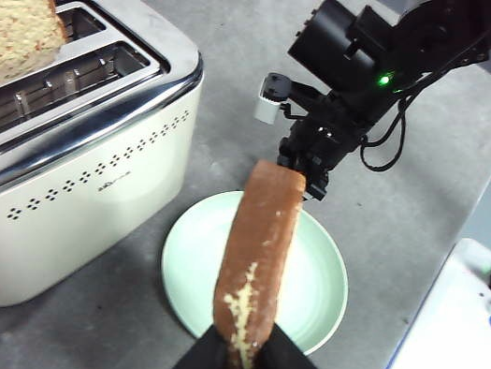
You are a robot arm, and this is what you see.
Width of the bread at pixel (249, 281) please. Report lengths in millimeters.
Roughly 15 mm.
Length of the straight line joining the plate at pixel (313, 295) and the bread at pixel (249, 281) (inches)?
They're about 16 in apart.
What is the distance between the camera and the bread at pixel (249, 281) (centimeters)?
Roughly 10 cm from the viewpoint.
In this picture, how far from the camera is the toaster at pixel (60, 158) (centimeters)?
About 28 cm.
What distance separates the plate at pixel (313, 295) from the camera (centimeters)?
Looks like 48 cm.
